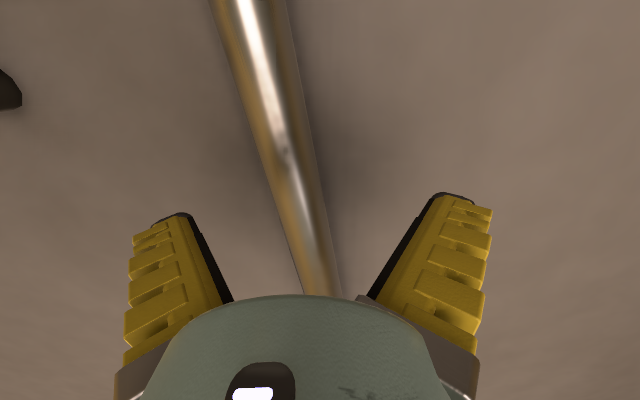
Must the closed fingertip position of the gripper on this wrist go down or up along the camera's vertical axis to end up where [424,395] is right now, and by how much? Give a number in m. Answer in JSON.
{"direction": "down", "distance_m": 0.018}

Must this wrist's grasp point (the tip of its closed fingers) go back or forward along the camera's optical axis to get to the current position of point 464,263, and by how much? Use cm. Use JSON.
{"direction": "back", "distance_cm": 5.0}

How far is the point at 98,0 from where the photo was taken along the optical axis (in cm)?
12.1

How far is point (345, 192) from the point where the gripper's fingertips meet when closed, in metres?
0.072

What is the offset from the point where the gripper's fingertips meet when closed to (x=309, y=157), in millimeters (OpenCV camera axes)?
(-2, -40, 21)

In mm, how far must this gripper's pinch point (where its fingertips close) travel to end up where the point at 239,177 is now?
88

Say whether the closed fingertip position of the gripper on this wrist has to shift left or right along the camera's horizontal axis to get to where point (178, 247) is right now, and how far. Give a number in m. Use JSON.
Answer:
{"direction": "left", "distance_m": 0.050}

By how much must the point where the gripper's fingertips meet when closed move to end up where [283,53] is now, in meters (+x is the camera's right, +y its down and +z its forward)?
(-0.013, -0.084, -0.009)

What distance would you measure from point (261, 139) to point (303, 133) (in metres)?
0.024

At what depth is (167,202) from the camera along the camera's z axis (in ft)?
0.619

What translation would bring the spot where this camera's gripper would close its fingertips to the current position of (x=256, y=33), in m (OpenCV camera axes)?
(-0.023, -0.087, -0.018)

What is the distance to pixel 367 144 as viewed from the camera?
0.527 feet

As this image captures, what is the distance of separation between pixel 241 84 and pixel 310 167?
5.7 centimetres

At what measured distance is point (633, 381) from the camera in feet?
1.160

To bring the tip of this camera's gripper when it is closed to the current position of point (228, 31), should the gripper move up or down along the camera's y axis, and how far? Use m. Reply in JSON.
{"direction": "up", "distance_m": 0.089}

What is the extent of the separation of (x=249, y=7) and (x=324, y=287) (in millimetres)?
185

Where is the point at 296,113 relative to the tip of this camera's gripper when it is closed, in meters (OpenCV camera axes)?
(-0.008, -0.061, 0.005)

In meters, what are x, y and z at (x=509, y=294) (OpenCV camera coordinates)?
(0.206, 0.102, 0.246)

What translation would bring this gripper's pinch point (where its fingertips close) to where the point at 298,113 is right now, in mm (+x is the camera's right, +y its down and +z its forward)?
(-7, -61, 7)

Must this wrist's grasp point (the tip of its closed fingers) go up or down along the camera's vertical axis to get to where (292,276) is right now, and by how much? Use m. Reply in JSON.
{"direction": "down", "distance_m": 0.065}
